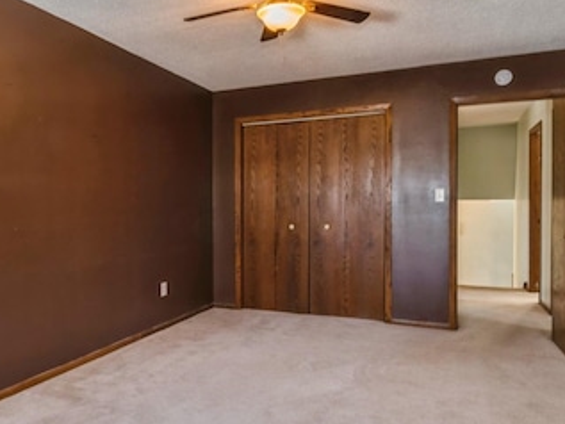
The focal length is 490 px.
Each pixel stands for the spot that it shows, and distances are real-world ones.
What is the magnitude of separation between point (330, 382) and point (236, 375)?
0.58 metres

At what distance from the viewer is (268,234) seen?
5.04 metres

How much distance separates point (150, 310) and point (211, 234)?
4.13 ft

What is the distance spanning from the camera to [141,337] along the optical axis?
3878mm

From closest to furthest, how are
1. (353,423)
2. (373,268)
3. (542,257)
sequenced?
(353,423) → (373,268) → (542,257)

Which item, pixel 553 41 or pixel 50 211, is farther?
pixel 553 41

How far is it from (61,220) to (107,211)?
47cm

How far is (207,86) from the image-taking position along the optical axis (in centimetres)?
496

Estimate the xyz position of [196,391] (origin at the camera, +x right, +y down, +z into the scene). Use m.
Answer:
(-0.51, 1.04, 2.86)

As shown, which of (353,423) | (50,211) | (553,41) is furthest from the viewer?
(553,41)

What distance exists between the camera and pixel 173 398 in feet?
8.98

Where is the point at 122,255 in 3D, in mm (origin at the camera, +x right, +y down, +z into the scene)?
(-1250, 335, 3692)

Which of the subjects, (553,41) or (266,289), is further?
(266,289)

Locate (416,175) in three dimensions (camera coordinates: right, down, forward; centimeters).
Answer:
(116, -33, 457)

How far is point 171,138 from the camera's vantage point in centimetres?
440

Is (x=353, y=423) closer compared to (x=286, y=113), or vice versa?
(x=353, y=423)

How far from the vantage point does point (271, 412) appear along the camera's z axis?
103 inches

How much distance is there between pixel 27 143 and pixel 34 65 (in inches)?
19.6

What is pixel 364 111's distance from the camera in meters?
4.68

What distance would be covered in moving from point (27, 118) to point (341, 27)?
2135 millimetres

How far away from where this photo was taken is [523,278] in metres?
6.83

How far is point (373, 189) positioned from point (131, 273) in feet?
7.60

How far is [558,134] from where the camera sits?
4.22 metres
